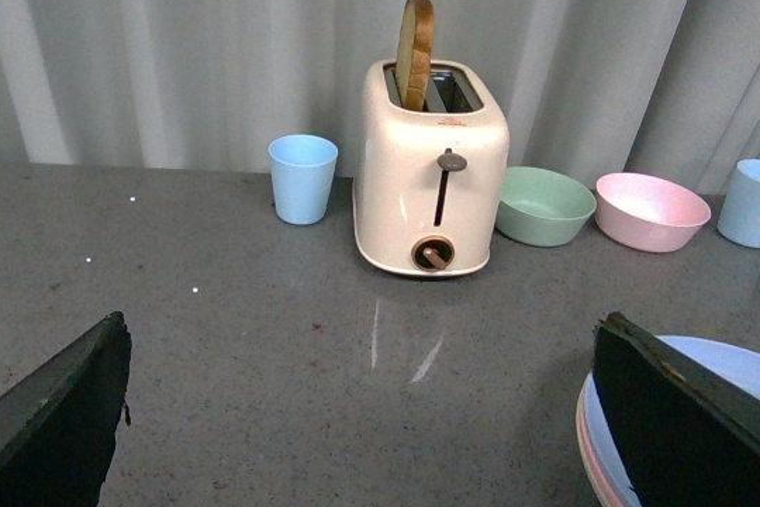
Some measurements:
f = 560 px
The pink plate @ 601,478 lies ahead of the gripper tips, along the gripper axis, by 14 cm.
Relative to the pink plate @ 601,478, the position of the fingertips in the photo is higher.
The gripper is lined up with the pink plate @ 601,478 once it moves 18 cm right and 25 cm down.
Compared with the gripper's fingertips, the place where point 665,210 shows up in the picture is higher.
